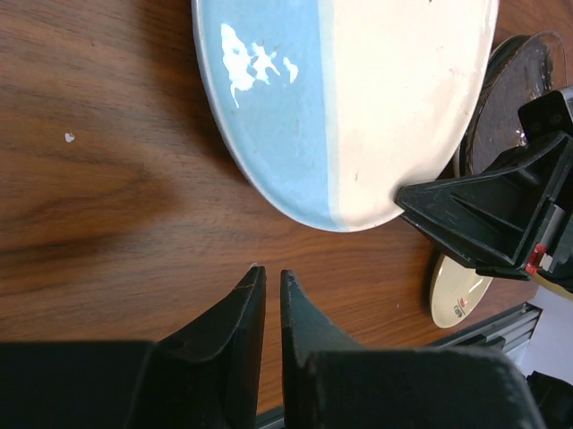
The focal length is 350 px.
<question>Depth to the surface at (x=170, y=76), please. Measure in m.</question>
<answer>0.154 metres</answer>
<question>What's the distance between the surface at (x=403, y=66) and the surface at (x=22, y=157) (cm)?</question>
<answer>19.8 centimetres</answer>
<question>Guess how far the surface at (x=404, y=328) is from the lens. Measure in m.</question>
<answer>0.373 metres</answer>
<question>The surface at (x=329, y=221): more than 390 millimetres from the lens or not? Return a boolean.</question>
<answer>false</answer>
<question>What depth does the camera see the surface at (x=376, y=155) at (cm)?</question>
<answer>21.4 centimetres</answer>
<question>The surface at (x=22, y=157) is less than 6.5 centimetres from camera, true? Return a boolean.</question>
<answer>false</answer>
